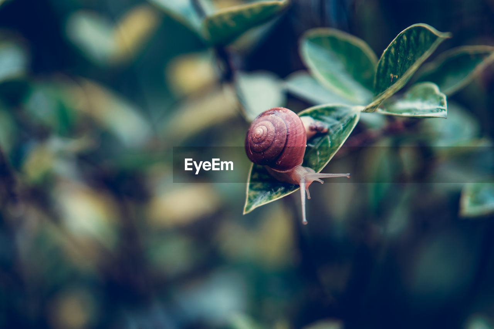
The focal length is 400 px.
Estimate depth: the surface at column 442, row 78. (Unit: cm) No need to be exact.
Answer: 13
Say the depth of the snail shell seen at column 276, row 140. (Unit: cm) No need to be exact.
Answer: 11
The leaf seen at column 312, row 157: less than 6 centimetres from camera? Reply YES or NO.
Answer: NO
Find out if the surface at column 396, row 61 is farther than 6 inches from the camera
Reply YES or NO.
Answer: NO
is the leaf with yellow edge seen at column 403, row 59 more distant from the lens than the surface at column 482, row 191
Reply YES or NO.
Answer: NO
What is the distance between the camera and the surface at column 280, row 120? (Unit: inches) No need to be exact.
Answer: 4
